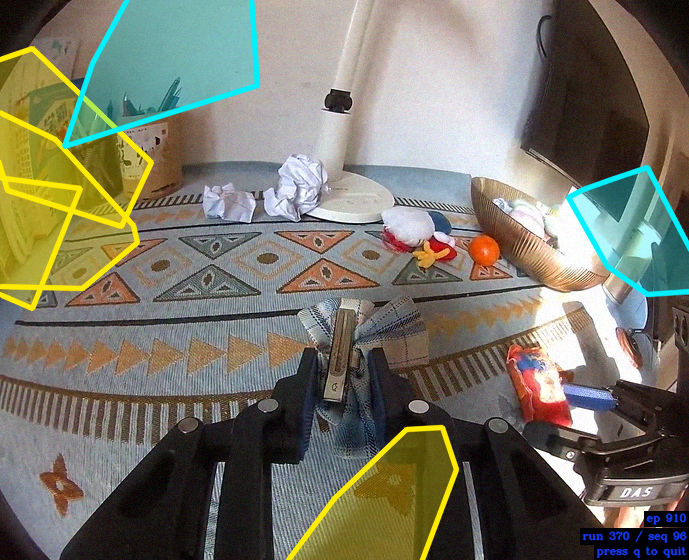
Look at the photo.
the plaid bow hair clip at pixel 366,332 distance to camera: 12.6 centimeters.
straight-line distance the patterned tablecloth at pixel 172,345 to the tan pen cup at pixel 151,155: 25.5 centimeters.
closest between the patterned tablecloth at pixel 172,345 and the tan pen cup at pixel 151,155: The patterned tablecloth.
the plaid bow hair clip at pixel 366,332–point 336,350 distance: 1.8 centimeters.
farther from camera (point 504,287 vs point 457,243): Point 457,243.
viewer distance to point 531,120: 32.8 centimeters.
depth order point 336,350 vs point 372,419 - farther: Point 336,350.
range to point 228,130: 32.4 centimeters.
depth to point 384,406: 8.0 centimeters.
